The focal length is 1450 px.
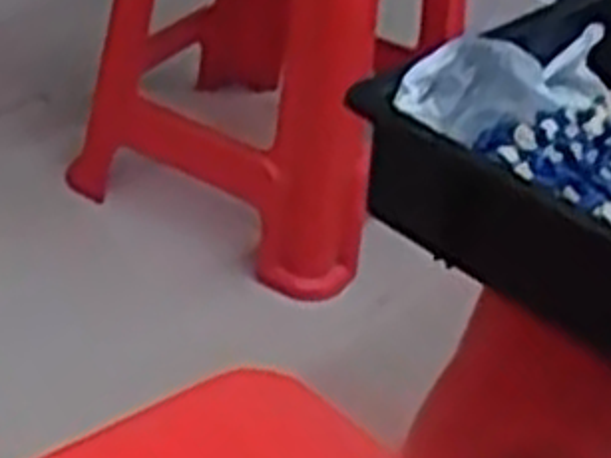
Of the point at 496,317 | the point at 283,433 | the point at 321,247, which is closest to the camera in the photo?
the point at 283,433

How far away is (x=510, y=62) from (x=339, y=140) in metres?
0.53

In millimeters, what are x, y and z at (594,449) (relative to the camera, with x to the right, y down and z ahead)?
(171, 131, 898)

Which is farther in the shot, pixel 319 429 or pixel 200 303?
pixel 200 303

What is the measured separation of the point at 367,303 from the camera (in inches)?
66.99

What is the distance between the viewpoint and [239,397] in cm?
82.8

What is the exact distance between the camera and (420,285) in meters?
1.66

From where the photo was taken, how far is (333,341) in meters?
1.68

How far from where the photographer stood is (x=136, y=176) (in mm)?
1731

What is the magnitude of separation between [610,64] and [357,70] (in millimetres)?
438

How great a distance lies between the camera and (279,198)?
1606 mm

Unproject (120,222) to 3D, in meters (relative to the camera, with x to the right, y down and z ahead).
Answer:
(-0.223, -0.008, 1.743)

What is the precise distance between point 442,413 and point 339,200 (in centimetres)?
57.3

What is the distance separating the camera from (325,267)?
1.61 metres

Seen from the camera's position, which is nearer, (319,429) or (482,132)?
(319,429)

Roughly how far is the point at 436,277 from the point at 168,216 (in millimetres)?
325

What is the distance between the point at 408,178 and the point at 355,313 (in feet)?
2.62

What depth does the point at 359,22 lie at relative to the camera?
5.039 ft

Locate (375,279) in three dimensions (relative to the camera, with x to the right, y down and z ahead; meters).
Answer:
(0.079, 0.058, 1.696)

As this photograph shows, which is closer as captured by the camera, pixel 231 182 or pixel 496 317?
pixel 496 317

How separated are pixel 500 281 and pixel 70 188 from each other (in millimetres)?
986

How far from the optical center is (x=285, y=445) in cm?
81.4

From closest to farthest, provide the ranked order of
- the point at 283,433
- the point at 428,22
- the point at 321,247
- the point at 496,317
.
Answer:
the point at 283,433, the point at 496,317, the point at 321,247, the point at 428,22
